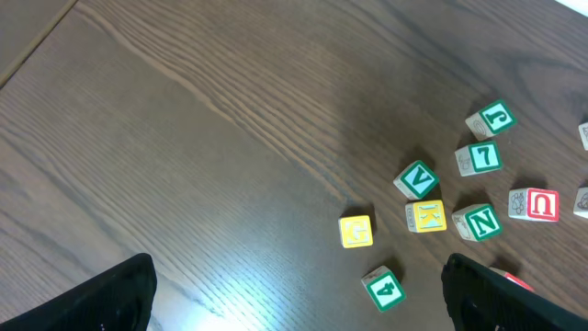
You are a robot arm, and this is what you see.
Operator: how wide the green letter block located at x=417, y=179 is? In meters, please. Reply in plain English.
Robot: The green letter block located at x=417, y=179 measures 0.035 m across.
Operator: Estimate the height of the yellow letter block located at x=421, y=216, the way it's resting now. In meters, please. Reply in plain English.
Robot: The yellow letter block located at x=421, y=216 stands 0.030 m high.
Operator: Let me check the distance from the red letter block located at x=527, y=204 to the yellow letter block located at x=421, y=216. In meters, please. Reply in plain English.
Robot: The distance separating the red letter block located at x=527, y=204 and the yellow letter block located at x=421, y=216 is roughly 0.107 m.
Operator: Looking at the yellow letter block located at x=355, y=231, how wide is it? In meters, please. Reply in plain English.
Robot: To grasp the yellow letter block located at x=355, y=231, the gripper must open about 0.032 m.
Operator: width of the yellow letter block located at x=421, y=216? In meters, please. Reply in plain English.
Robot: The yellow letter block located at x=421, y=216 is roughly 0.038 m across.
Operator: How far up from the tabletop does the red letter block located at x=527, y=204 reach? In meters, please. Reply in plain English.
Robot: In this pose, the height of the red letter block located at x=527, y=204 is 0.030 m.
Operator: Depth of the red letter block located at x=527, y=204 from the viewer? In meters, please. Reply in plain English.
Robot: Measured from the camera, the red letter block located at x=527, y=204 is 0.298 m away.
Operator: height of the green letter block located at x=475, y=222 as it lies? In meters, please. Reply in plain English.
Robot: The green letter block located at x=475, y=222 rises 0.031 m from the tabletop.
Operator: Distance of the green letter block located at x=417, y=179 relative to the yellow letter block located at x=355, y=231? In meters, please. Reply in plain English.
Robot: Straight-line distance, the yellow letter block located at x=355, y=231 to the green letter block located at x=417, y=179: 0.084 m.
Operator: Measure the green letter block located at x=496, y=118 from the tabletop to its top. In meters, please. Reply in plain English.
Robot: The green letter block located at x=496, y=118 rises 0.031 m from the tabletop.
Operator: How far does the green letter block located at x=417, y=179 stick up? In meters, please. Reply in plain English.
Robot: In this pose, the height of the green letter block located at x=417, y=179 is 0.030 m.
